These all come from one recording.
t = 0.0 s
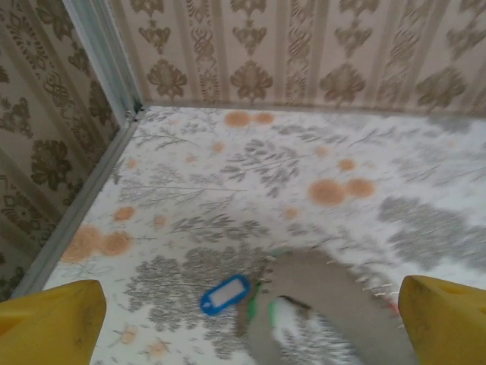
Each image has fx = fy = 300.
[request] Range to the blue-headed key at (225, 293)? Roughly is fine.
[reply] 274 millimetres from the camera.
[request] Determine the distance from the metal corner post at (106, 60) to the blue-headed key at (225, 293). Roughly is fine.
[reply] That's roughly 391 millimetres.
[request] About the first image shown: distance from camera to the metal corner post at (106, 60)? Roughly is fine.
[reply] It's about 451 millimetres away.
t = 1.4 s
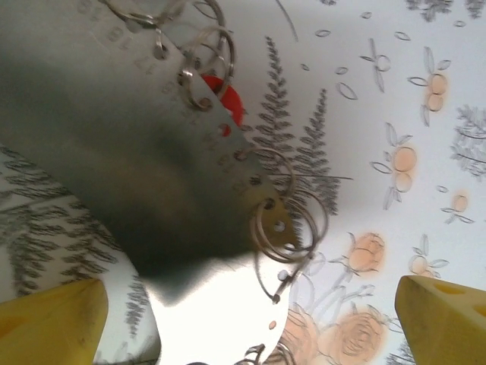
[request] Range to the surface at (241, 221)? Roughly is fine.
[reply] The depth is 101 millimetres.
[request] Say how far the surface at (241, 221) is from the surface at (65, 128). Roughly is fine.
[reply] Roughly 60 millimetres.
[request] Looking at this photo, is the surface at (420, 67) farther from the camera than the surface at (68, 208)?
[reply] Yes
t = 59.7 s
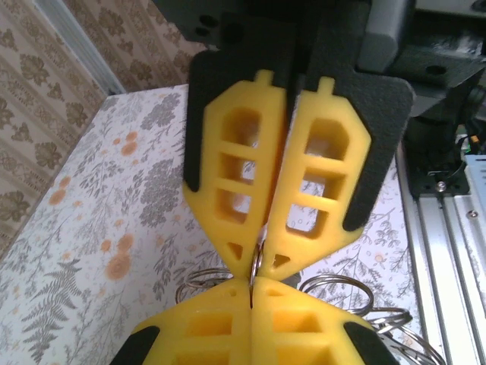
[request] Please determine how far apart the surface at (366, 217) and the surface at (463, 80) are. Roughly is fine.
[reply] Best guess: 58 millimetres.
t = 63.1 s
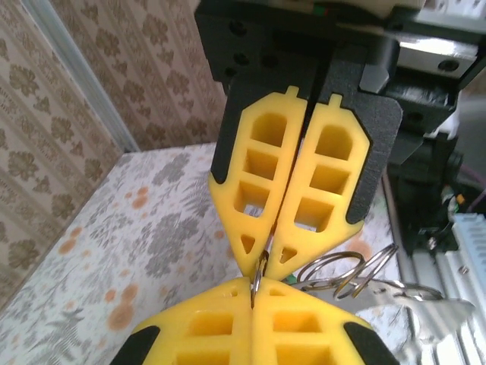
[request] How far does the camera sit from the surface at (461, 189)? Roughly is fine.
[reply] Around 494 millimetres.
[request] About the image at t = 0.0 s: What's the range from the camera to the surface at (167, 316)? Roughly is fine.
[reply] 265 millimetres, roughly.
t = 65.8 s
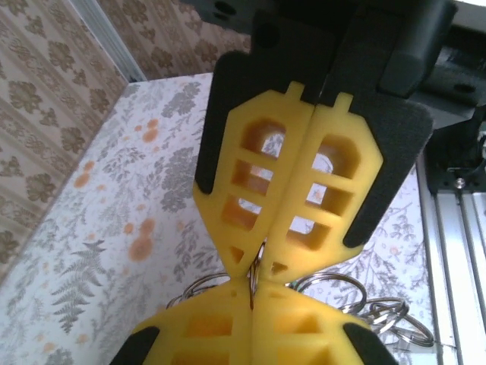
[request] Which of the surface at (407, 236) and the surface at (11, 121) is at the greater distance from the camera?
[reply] The surface at (11, 121) is the farther one.
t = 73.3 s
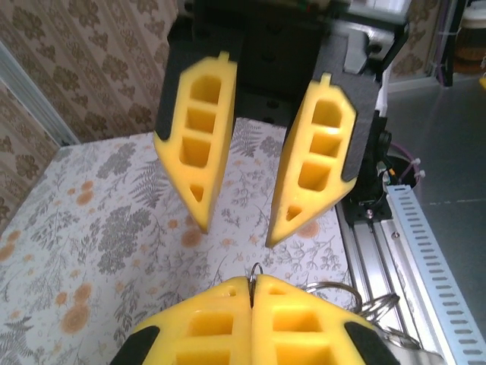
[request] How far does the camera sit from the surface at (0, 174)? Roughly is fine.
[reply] Around 695 millimetres.
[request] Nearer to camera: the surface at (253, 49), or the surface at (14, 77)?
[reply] Should be the surface at (253, 49).
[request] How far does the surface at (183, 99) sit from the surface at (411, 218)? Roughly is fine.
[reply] Looks like 466 millimetres.
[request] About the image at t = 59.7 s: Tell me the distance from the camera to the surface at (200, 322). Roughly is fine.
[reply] Estimated at 72 millimetres.
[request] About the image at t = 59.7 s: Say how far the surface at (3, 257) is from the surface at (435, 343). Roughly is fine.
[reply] The distance is about 730 millimetres.
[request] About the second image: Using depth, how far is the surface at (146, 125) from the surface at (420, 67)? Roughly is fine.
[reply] My estimate is 116 millimetres.
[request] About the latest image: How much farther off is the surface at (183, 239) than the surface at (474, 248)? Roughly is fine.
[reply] The surface at (183, 239) sits 114 millimetres further back.
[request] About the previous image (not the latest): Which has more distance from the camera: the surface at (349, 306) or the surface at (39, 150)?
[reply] The surface at (39, 150).
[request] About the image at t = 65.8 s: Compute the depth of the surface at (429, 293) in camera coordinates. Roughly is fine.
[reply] Its depth is about 351 millimetres.
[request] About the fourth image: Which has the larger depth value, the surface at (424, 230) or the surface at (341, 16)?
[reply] The surface at (424, 230) is the farther one.
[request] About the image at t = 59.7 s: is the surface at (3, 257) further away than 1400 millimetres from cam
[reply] No
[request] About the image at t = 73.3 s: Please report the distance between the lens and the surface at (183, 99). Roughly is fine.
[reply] The depth is 110 millimetres.
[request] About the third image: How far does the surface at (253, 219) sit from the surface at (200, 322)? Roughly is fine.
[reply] About 31 millimetres.
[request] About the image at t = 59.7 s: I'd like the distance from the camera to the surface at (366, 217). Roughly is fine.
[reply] 80 millimetres.
